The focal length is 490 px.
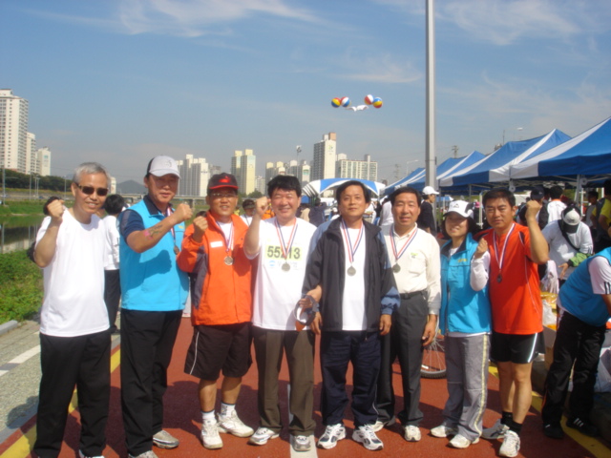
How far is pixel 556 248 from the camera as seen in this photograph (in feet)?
22.2

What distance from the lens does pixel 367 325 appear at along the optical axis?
3.63 metres

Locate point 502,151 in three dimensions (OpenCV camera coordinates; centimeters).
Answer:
(591, -233, 1461)

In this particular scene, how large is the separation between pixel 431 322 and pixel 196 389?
245 centimetres

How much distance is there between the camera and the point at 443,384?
512 centimetres

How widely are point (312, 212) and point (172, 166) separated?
12.1 m

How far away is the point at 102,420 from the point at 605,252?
3.77 m

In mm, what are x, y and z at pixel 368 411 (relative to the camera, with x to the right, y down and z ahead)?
(482, 1408, 3752)

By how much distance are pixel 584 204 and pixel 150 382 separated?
17.5 metres

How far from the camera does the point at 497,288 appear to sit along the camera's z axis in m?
3.78

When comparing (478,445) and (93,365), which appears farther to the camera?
(478,445)

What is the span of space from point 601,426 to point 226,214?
3436mm

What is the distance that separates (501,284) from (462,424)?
3.70 feet

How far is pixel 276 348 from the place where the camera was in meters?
3.68

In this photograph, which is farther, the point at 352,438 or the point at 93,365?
the point at 352,438

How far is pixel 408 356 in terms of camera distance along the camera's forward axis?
3857mm

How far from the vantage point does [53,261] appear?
3.06m

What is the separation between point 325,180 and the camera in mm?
18750

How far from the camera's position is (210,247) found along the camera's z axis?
3590mm

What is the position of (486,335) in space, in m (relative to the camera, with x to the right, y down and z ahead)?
(1.39, 0.82, 3.75)
